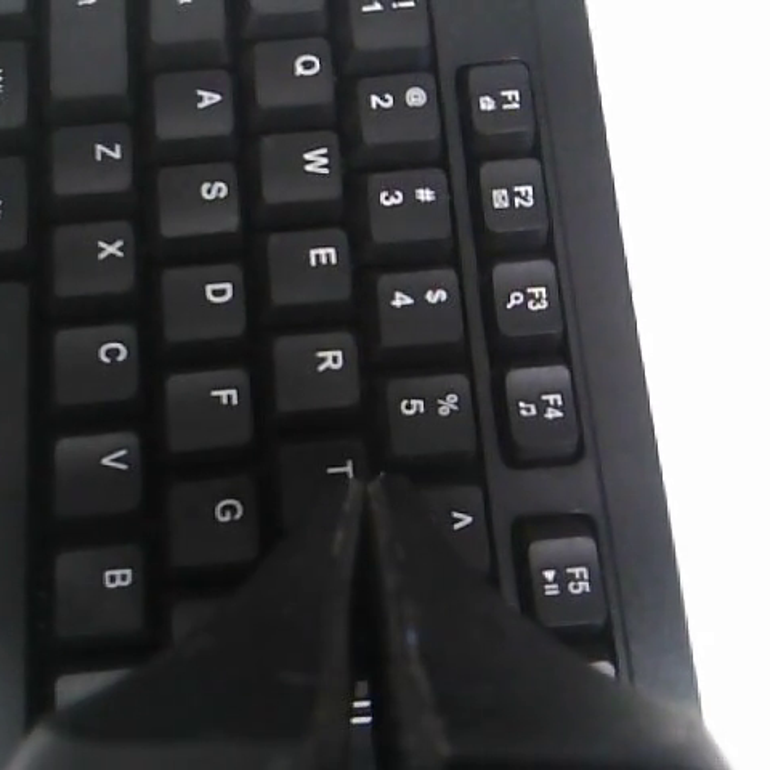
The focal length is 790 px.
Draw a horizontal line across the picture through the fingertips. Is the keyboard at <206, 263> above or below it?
above
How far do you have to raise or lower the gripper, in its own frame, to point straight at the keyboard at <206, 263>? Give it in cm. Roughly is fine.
4 centimeters up
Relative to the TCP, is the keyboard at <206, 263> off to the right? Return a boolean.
false
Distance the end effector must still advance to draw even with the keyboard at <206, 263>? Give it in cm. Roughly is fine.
4 centimeters
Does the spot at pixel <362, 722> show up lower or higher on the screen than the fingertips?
lower
